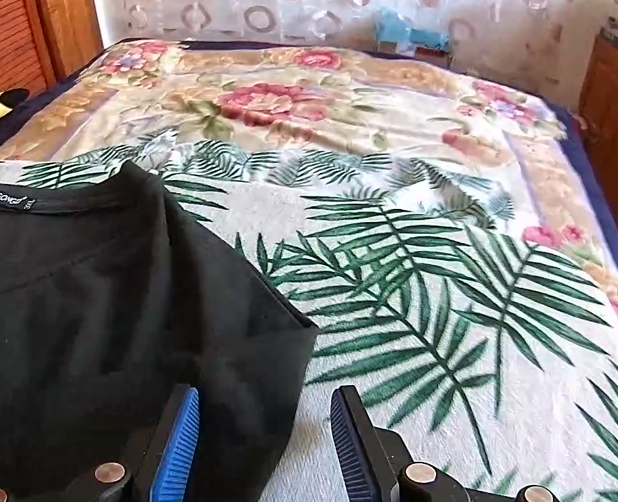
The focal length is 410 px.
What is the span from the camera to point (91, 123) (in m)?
0.767

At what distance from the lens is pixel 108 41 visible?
175.6cm

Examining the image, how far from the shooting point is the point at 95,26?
5.464 feet

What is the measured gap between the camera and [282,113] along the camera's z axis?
80.2 cm

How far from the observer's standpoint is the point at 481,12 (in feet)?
4.612

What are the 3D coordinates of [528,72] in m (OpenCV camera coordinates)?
(1.001, -0.819, 1.513)

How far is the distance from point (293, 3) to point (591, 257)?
61.39 inches

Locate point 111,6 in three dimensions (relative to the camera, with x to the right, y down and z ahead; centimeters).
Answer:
(-94.3, -128.9, 161.9)

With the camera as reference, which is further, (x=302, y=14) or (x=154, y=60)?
(x=302, y=14)

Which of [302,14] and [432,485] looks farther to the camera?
[302,14]

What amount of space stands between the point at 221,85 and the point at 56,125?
401 millimetres

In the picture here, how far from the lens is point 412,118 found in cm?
81.1

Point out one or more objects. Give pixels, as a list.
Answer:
- bed (432,274)

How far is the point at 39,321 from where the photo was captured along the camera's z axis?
158 mm

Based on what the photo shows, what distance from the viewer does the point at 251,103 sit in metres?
0.835

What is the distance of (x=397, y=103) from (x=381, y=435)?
2.866 ft

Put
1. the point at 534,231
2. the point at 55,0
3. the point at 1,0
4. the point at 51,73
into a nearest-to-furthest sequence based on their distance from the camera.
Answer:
the point at 534,231 → the point at 1,0 → the point at 51,73 → the point at 55,0

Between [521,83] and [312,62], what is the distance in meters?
1.118
